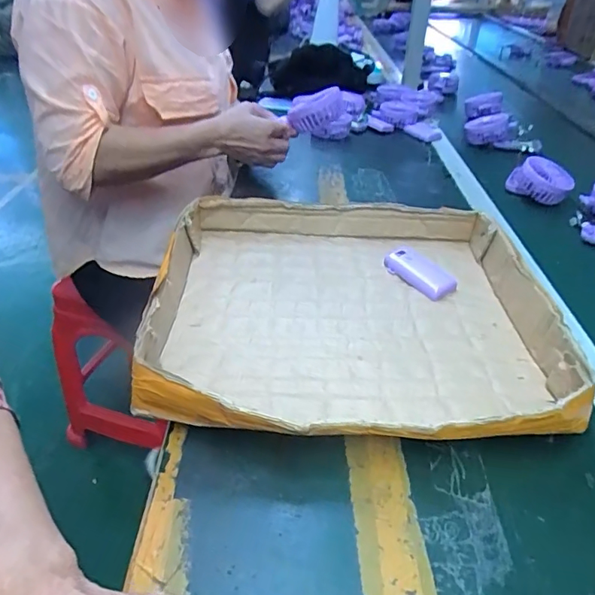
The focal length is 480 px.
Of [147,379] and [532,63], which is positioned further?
[532,63]

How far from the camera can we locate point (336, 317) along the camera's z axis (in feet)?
1.80

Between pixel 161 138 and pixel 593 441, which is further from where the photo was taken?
pixel 161 138

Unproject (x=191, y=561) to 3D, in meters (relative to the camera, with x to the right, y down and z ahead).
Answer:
(-0.073, 0.183, 0.332)

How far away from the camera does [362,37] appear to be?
2.50 metres

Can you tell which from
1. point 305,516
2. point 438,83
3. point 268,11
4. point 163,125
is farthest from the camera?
point 268,11

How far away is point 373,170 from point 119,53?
48.9cm

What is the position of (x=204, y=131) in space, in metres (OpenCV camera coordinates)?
(-0.139, -0.248, 0.711)

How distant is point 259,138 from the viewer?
2.445 feet

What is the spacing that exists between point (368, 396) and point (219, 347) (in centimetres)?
16.5

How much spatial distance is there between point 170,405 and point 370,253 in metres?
0.37

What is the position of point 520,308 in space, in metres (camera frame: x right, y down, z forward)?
(0.262, 0.012, 0.558)

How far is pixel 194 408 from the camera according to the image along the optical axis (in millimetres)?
379

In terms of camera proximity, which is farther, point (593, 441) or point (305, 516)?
point (593, 441)

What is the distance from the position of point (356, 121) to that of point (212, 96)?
49.1 centimetres

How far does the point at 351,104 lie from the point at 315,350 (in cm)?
88.3

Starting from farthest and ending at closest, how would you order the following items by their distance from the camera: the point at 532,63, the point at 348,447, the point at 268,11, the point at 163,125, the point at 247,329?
the point at 268,11, the point at 532,63, the point at 163,125, the point at 247,329, the point at 348,447

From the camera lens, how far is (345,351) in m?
0.50

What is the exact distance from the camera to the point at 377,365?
1.586 ft

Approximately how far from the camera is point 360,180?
0.93 metres

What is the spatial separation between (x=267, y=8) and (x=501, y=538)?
8.886 ft

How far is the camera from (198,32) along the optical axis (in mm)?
855

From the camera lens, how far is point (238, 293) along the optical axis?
578 millimetres
